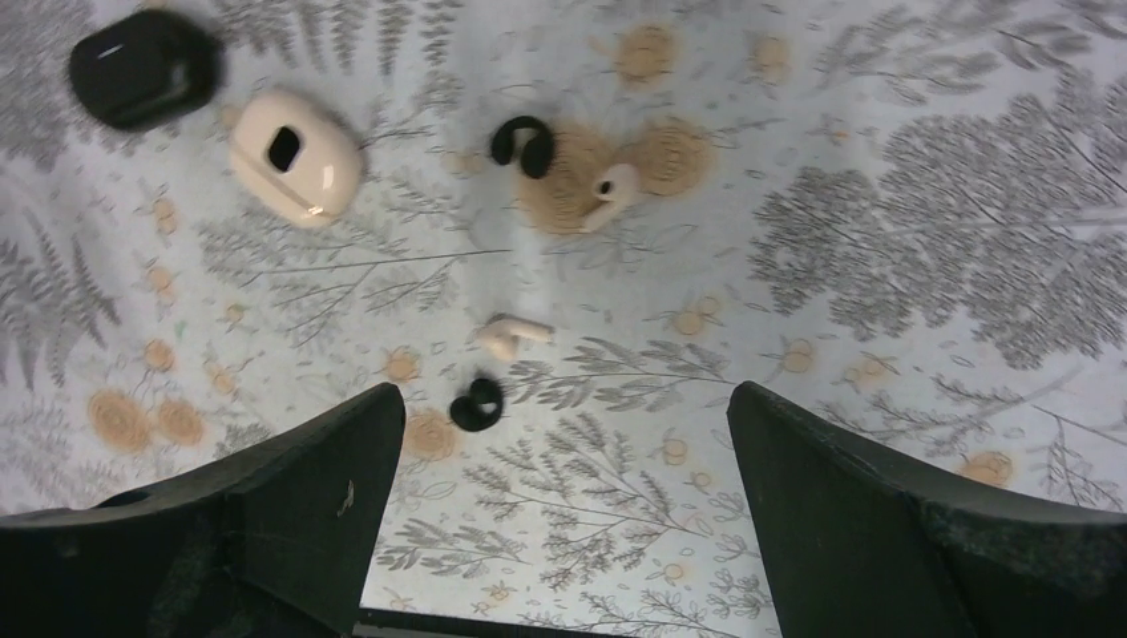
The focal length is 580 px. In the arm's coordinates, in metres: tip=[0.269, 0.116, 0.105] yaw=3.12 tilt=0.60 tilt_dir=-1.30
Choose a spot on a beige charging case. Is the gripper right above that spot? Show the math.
Beige charging case: at (295, 156)
Where the gripper would land: (615, 297)
Offset right in the image ≈ -0.125 m
Offset up in the image ≈ 0.058 m
Image right, in the arm's axes = (cos(yaw), sin(yaw)) = (cos(3.12), sin(3.12)) = (-1.000, 0.022)
Image up, in the arm's axes = (-sin(yaw), cos(yaw)) = (-0.022, -1.000)
Move = offset right * image right + offset up * image up = -0.125 * (-1.000, 0.022) + 0.058 * (-0.022, -1.000) = (0.124, -0.061) m
New position = tip + move = (0.269, 0.116) + (0.124, -0.061) = (0.393, 0.055) m
Length of the move = sqrt(0.124^2 + (-0.061)^2) = 0.138 m
Lined up (within 0.02 m)? 0.138 >= 0.02, so no
